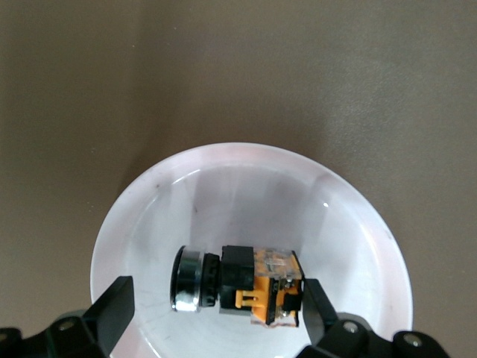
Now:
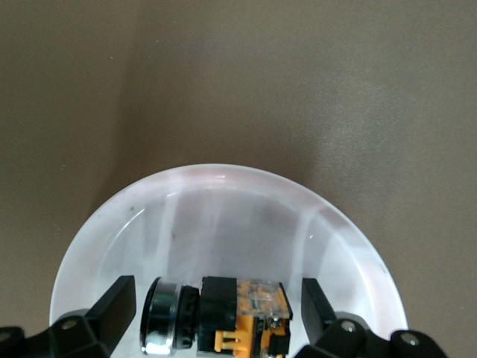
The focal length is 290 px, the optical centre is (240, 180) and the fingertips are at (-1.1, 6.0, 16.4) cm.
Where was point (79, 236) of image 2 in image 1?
[111, 212]
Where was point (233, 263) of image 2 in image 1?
[251, 233]
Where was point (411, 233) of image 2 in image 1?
[416, 203]
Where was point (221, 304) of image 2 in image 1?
[239, 269]
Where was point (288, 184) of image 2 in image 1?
[300, 160]
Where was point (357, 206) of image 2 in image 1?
[365, 179]
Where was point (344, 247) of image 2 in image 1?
[353, 218]
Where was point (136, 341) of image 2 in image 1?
[166, 303]
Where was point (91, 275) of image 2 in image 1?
[123, 246]
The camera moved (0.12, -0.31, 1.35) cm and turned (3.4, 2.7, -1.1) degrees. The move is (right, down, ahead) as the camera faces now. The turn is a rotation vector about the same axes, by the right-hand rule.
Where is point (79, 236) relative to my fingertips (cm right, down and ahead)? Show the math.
Match in image 1: (111, 212)
Lens distortion: small, but the parallax is too slight for a reliable depth
Estimated depth ~ 15.3 cm
Right of the camera = (x - centre x) * depth / focal length = (79 - 240) * 15.3 / 290 = -8.5 cm
Down from the camera = (y - centre y) * depth / focal length = (236 - 180) * 15.3 / 290 = 3.0 cm
Offset = (right, down, depth) - fingertips = (-8.5, 3.0, 15.3) - (-1.1, 6.0, 16.4) = (-7.4, -3.0, -1.1) cm
Between the fingers? no
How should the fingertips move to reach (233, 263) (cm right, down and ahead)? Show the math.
Match in image 1: (251, 233)
Lens distortion: small
Without the rotation = (251, 233) rotated by (-3.4, -2.7, 1.1) degrees = (236, 251)
Parallax in y = 251 - 263 = -12 px
Pixels from centre = 251 - 180 = 71 px
Depth = (focal length * move down - pixels from centre * move ahead) / parallax = (290 * (-0.31) - 71 * 1.35) / (-12) = (-89.9 - 95.85) / (-12) = -185.75 / (-12) = 15.5 cm
Right of the camera = (x - centre x) * depth / focal length = (233 - 240) * 15.5 / 290 = -0.4 cm
Down from the camera = (y - centre y) * depth / focal length = (263 - 180) * 15.5 / 290 = 4.4 cm
Offset = (right, down, depth) - fingertips = (-0.4, 4.4, 15.5) - (-1.1, 6.0, 16.4) = (0.7, -1.6, -0.9) cm
Between the fingers? maybe
